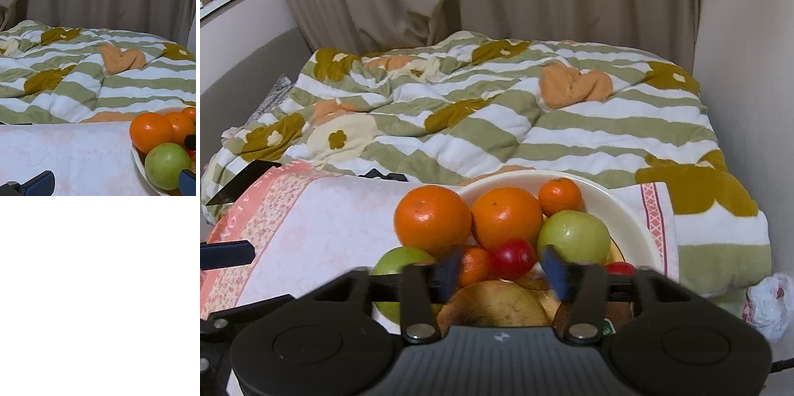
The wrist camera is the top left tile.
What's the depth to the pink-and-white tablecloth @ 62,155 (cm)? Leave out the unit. 29.0
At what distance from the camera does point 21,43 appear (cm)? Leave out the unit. 99.7
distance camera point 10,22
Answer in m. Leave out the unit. 1.207
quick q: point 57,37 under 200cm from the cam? Yes
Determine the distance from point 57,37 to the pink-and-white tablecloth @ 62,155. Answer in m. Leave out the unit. 0.926
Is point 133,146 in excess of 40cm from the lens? No
